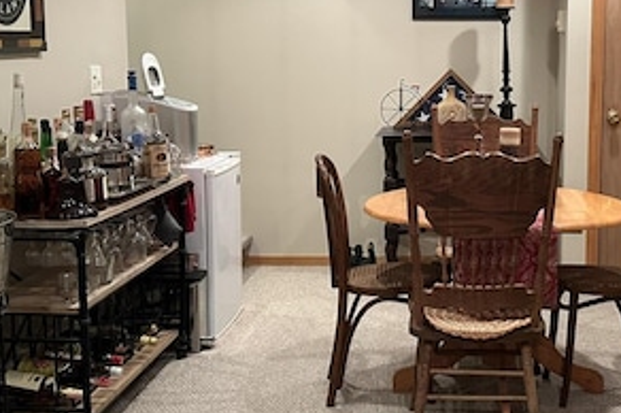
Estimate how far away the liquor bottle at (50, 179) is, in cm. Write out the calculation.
Edges: (50, 148), (50, 219)
True span ≈ 21.6 cm
Span in pixels = 219 - 148 = 71 px
Focal length ≈ 940 px
Depth = focal length × true span / span in pixels = 940 × 21.6 / 71 = 286.0 cm
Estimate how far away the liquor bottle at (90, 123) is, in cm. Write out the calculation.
Edges: (89, 98), (92, 144)
True span ≈ 16.6 cm
Span in pixels = √((92 - 89)² + (144 - 98)²) = 46 px
Depth = focal length × true span / span in pixels = 940 × 16.6 / 46 = 339.2 cm
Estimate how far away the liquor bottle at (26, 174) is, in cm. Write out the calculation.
Edges: (26, 121), (30, 217)
True span ≈ 29.3 cm
Span in pixels = √((30 - 26)² + (217 - 121)²) = 96 px
Depth = focal length × true span / span in pixels = 940 × 29.3 / 96 = 286.9 cm
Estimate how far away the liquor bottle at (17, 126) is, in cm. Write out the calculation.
Edges: (21, 74), (15, 177)
True span ≈ 34.8 cm
Span in pixels = √((21 - 15)² + (177 - 74)²) = 103 px
Depth = focal length × true span / span in pixels = 940 × 34.8 / 103 = 317.6 cm
